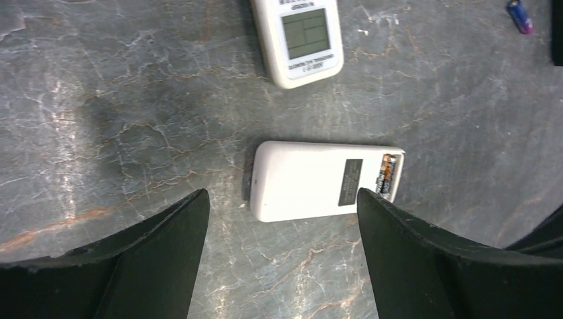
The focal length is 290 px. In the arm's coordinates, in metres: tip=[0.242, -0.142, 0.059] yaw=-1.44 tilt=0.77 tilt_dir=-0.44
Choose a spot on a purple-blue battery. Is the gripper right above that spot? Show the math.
Purple-blue battery: at (516, 16)
Going straight down, the gripper lands at: (254, 176)
Offset right in the image ≈ 0.280 m
Offset up in the image ≈ 0.120 m
Image right, in the arm's axes = (cos(yaw), sin(yaw)) = (cos(-1.44), sin(-1.44)) = (0.130, -0.991)
Image up, in the arm's axes = (-sin(yaw), cos(yaw)) = (0.991, 0.130)
Move = offset right × image right + offset up × image up = 0.280 × (0.130, -0.991) + 0.120 × (0.991, 0.130) = (0.155, -0.262) m
Target = tip + move = (0.242, -0.142) + (0.155, -0.262) = (0.397, -0.404) m
Length of the move = √(0.155² + (-0.262)²) = 0.304 m
Lined up (within 0.02 m)? 0.304 ≥ 0.02, so no
